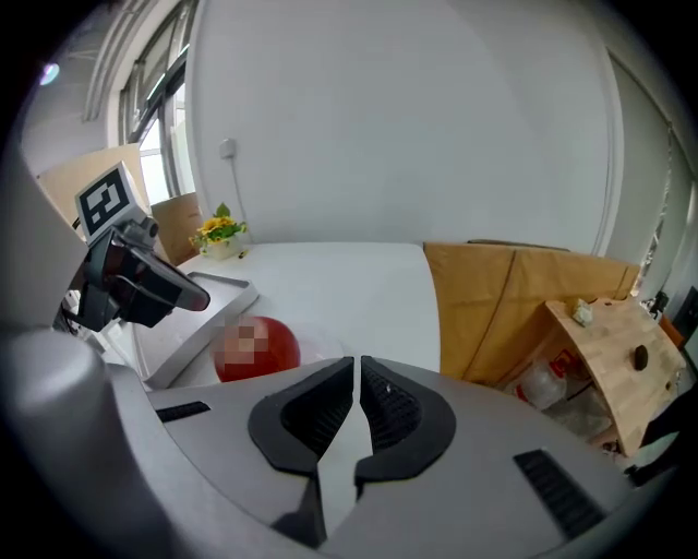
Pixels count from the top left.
(1) what depth is point [356, 328] at
Report lengths in cm. Return JSON.
Solution: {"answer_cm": 22}
(2) Looking at this photo, is point [370, 203] farther from the camera than point [374, 332]? Return JSON.
Solution: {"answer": true}
(3) Figure out the depth difference between point [255, 229] and the closer point [441, 281]
Report lengths in cm. Return JSON.
Solution: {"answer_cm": 17}
(4) Straight-line distance, point [374, 332] to point [356, 328], in cm? Return JSON.
Solution: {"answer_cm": 3}
(5) Which of point [303, 185] or point [304, 334] is the shorter distance from the camera? Return JSON.
Solution: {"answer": "point [304, 334]"}
(6) Roughly how far is point [304, 334] from point [370, 203] in the actual scene, in cm? Return JSON.
Solution: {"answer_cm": 54}
